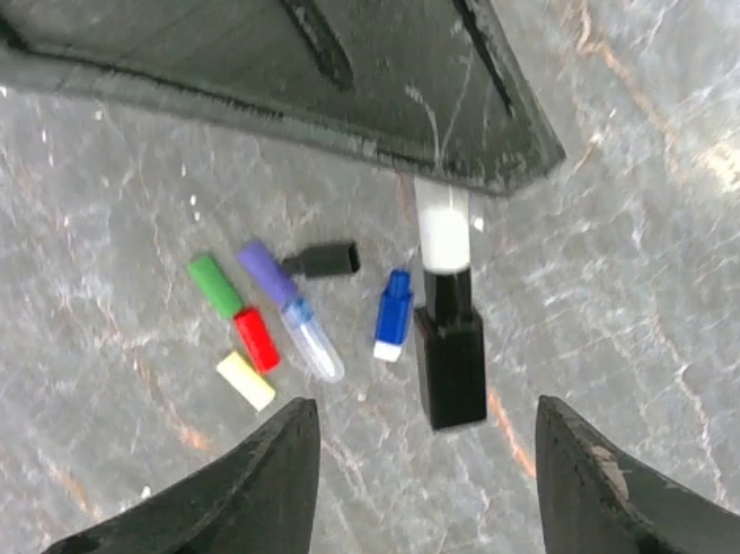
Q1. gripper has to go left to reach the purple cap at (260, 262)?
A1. Yes.

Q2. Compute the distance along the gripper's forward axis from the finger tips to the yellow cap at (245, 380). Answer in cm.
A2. 11.4 cm.

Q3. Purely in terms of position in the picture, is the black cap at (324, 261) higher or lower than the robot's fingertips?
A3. Higher.

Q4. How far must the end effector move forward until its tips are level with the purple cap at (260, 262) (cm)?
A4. 13.8 cm.

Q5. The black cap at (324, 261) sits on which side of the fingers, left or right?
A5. Left.

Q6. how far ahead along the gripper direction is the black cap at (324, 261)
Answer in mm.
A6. 134 mm.

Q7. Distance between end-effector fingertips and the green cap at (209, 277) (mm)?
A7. 201 mm.

